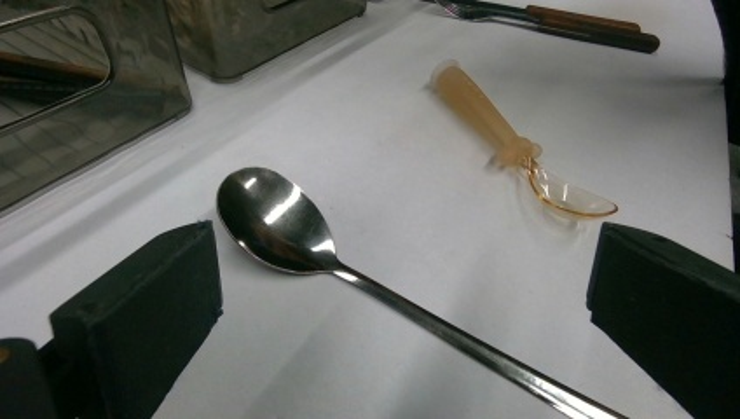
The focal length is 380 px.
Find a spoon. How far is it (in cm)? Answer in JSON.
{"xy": [571, 199], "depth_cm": 19.1}
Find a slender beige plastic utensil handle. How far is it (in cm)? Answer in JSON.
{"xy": [461, 93], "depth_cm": 22.0}
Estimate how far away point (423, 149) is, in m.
0.203
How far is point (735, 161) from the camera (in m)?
0.227
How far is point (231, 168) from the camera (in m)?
0.178
